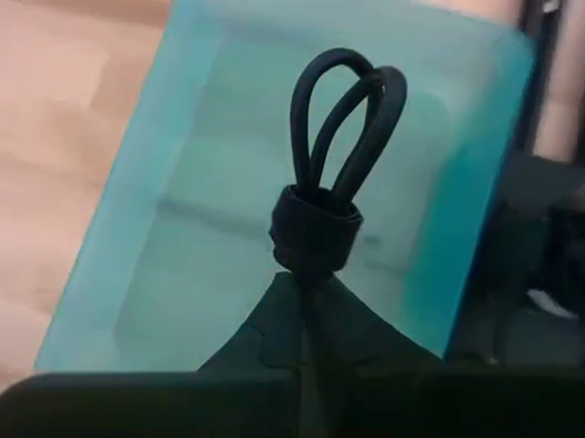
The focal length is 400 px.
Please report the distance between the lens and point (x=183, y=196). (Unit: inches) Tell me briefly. The camera sees point (x=183, y=196) at a depth of 10 inches.
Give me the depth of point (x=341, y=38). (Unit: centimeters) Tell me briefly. From where the picture was taken, point (x=341, y=38) is about 28 centimeters away.
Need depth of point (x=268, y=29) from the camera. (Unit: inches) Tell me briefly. From the viewpoint of this photo, point (x=268, y=29) is 11 inches away.
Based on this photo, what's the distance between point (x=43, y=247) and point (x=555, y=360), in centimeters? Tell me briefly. The distance of point (x=43, y=247) from point (x=555, y=360) is about 32 centimeters.
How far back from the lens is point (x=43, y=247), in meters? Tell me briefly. From the viewpoint of this photo, point (x=43, y=247) is 0.25 meters away.
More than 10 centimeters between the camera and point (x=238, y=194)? Yes
